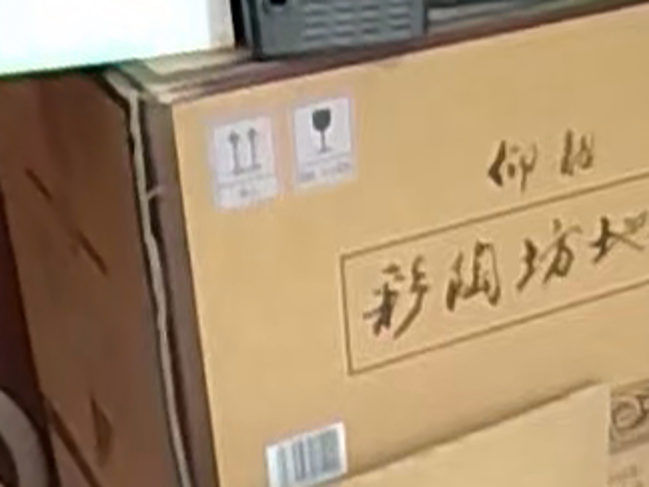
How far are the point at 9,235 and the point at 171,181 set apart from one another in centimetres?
33.9

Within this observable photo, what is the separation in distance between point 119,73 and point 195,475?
0.194 m

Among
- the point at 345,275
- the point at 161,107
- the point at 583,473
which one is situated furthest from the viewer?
the point at 583,473

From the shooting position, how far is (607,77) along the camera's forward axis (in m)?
0.673

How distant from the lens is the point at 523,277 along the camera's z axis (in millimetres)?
708

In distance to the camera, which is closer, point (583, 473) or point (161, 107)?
point (161, 107)

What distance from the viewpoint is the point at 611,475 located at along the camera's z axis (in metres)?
0.785

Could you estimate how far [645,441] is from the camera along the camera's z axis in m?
0.793

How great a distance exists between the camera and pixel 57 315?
0.832m

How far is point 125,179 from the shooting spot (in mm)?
614

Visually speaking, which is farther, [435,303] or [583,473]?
[583,473]

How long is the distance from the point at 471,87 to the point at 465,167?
1.45 inches

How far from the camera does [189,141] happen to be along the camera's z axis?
0.596 meters

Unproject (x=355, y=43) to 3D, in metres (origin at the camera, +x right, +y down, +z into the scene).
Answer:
(0.013, -0.083, 0.600)

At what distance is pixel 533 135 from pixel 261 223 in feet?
0.468

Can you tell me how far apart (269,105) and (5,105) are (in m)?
0.221

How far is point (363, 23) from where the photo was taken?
59.4cm

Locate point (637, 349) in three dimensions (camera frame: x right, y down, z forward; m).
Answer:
(0.168, 0.057, 0.762)

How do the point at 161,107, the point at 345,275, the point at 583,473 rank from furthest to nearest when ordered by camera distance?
the point at 583,473 > the point at 345,275 > the point at 161,107

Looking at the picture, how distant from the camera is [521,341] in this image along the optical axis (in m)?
0.725

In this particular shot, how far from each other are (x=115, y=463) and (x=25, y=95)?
0.216 meters

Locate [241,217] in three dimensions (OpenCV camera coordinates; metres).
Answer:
(-0.035, -0.011, 0.621)
